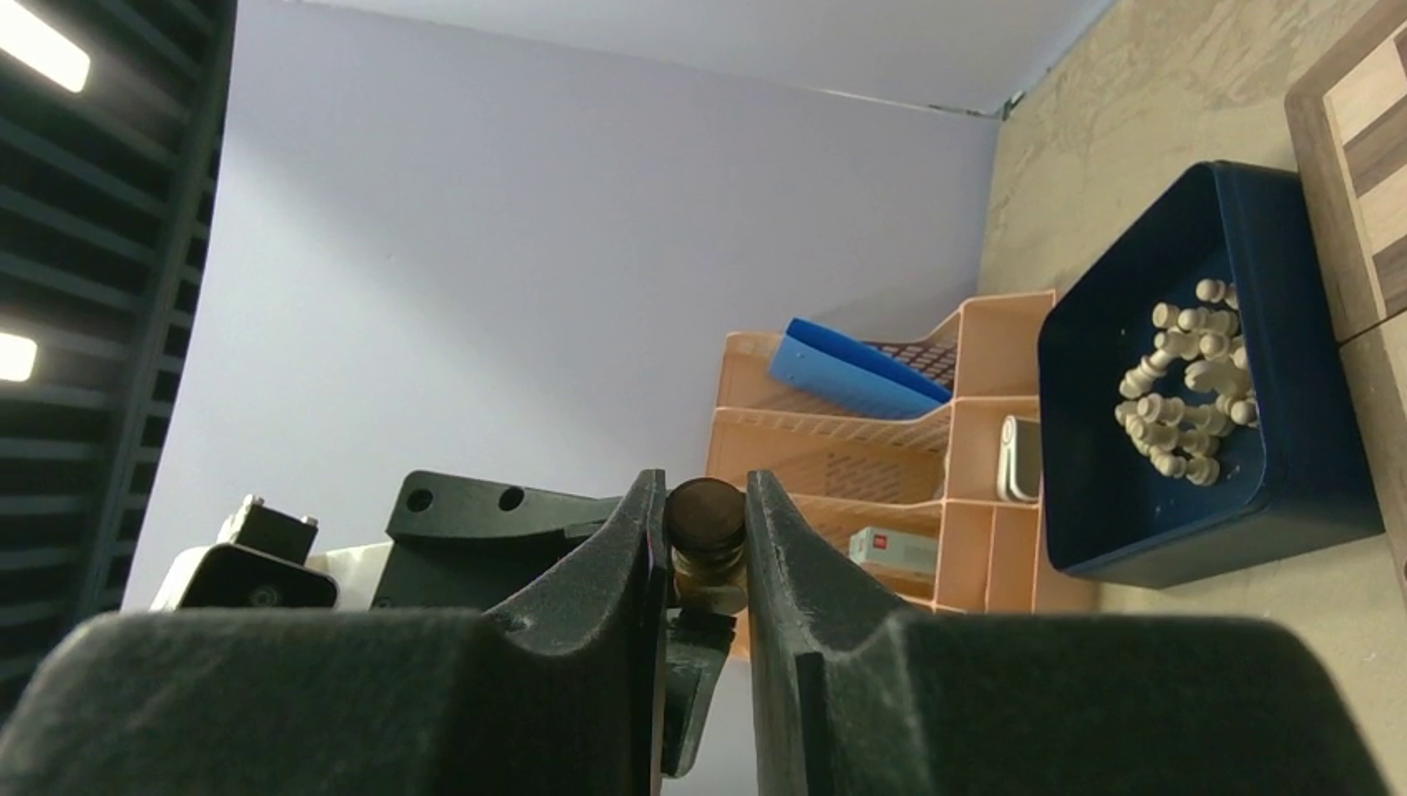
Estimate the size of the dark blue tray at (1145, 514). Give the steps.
Actual size ≈ 19.6 cm
Edges: (1138, 221), (1223, 571)
Size in the image = √((1223 − 1138)² + (571 − 221)²) = 360 px
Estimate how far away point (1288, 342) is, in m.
0.303
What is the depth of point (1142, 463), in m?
0.460
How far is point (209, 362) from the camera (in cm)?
82.8
